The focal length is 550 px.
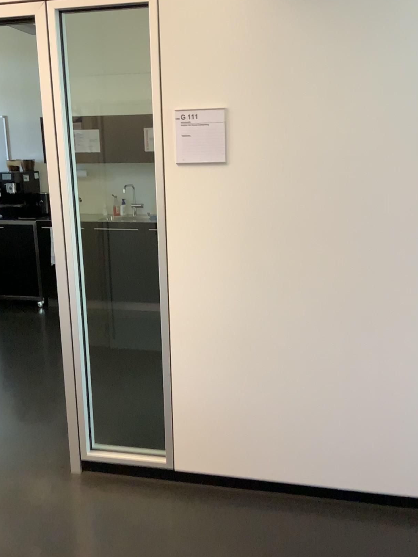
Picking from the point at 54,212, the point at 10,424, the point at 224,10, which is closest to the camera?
the point at 224,10

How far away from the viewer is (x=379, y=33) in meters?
2.01

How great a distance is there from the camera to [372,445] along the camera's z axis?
2.40 m

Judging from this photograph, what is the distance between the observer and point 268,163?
7.25ft

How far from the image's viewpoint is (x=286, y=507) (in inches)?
95.8

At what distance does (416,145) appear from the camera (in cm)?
208

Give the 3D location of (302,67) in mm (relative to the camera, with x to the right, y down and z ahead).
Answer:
(357, -805, 2099)

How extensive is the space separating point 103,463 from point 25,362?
1673mm

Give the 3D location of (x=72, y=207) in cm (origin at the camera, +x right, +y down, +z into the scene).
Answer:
(-60, -31, 243)

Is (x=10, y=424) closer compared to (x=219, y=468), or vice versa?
(x=219, y=468)

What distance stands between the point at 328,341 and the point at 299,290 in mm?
252

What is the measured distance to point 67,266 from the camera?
2488 millimetres

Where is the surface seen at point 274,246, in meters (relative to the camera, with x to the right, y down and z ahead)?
(0.27, -0.13, 2.28)

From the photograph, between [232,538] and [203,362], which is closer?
[232,538]

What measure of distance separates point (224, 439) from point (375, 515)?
0.71 metres

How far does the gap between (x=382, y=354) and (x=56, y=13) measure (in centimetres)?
195

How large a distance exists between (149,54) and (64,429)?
197cm

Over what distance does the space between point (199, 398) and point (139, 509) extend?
1.77 feet

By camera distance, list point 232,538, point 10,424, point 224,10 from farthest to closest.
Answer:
1. point 10,424
2. point 232,538
3. point 224,10

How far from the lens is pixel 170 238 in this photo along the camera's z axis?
2374 mm

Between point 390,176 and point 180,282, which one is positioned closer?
point 390,176

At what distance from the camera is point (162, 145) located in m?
2.29

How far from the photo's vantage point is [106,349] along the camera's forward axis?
14.4 ft
